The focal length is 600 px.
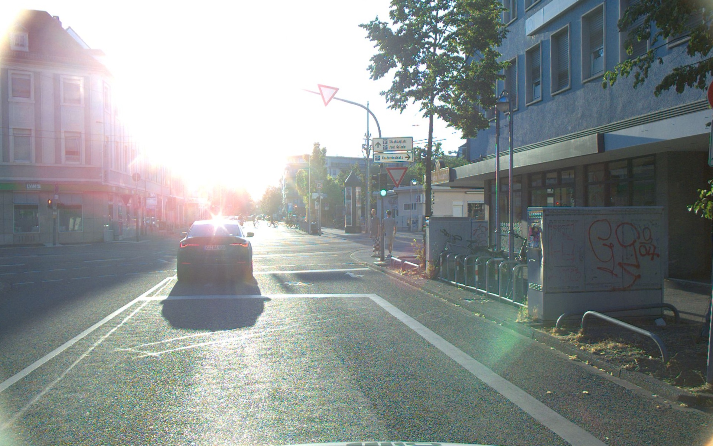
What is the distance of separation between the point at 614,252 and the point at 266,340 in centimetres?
530

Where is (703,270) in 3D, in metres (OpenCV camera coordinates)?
(7.74, 1.10, 13.61)

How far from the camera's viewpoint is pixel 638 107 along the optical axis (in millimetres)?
14470

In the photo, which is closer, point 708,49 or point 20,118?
point 708,49

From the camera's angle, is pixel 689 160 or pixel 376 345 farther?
pixel 689 160

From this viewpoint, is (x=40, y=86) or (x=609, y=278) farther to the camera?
(x=40, y=86)

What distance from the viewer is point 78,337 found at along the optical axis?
25.9ft

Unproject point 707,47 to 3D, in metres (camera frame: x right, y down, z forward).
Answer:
(3.71, -1.76, 6.44)

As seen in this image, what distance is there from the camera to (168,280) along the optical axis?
15.3m

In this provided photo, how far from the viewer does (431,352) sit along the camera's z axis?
7.09 meters

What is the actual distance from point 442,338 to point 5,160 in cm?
3811

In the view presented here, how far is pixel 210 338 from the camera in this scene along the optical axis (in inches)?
304

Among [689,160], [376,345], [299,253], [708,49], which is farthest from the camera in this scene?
[299,253]

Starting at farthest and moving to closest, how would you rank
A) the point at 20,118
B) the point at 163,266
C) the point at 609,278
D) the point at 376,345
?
1. the point at 20,118
2. the point at 163,266
3. the point at 609,278
4. the point at 376,345

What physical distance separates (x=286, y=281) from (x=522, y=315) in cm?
739

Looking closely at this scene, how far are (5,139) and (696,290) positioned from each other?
39.2 m

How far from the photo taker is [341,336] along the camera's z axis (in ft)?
25.7

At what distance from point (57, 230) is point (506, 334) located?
123 ft

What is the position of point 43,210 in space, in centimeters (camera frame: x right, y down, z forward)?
(-2056, -53, 3868)

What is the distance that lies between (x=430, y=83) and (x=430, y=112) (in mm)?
1025

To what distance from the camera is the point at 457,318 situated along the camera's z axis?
9.51 meters

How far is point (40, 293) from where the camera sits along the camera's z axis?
13388 millimetres

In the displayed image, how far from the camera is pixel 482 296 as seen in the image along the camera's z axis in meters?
11.4
